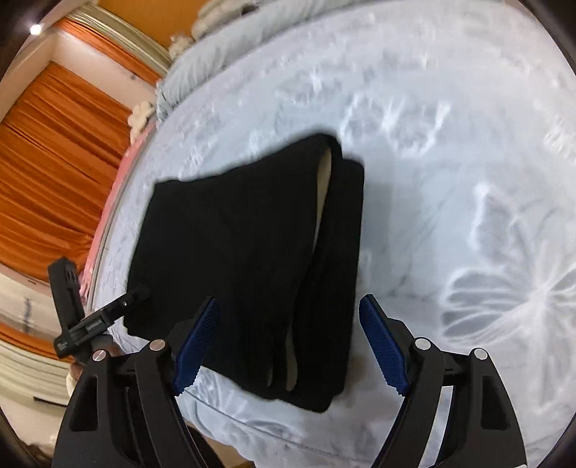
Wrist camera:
Query: Camera distance of the spot at pixel x=453, y=267? [inches] No need to be exact.
Result: 4 in
Query: Which is closest to the camera between the spot at pixel x=132, y=116 and the big bed located at x=450, y=151?
Result: the big bed located at x=450, y=151
Query: Depth to the spot at pixel x=184, y=336, please. [inches] No need to be exact.
Result: 3 in
